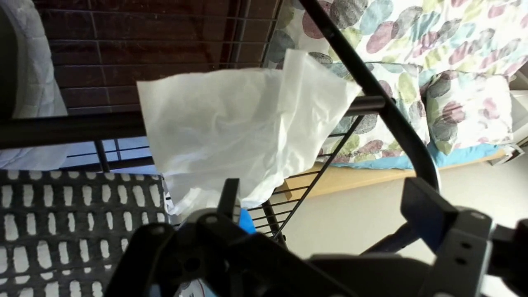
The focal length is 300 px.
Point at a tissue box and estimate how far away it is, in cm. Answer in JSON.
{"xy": [74, 231], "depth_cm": 15.7}
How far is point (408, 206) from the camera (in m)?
0.152
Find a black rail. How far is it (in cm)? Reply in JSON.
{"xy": [74, 128], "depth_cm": 15.0}
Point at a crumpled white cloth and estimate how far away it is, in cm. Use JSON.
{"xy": [231, 119], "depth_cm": 16.8}
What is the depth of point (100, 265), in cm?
15.5
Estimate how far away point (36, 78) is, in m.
0.246
